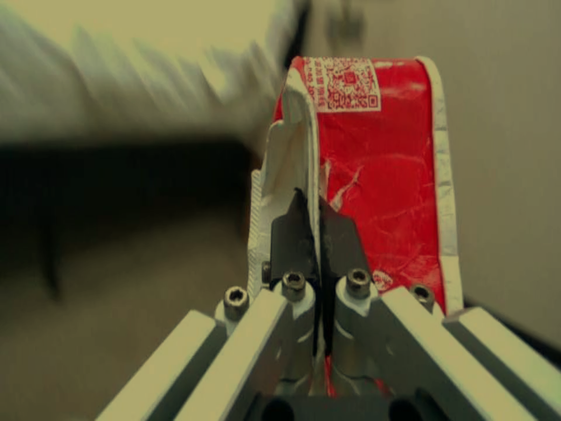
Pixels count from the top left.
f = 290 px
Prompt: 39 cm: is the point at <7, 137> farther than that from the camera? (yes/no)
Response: yes

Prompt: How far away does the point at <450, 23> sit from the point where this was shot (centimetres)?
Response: 101.9

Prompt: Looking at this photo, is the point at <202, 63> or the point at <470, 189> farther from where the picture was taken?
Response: point at <470, 189>

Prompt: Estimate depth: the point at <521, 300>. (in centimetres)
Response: 96.9

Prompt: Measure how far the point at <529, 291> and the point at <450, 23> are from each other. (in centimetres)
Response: 74.9

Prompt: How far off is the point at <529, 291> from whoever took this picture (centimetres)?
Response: 95.6

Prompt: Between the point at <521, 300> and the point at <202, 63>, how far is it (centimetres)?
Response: 118.7

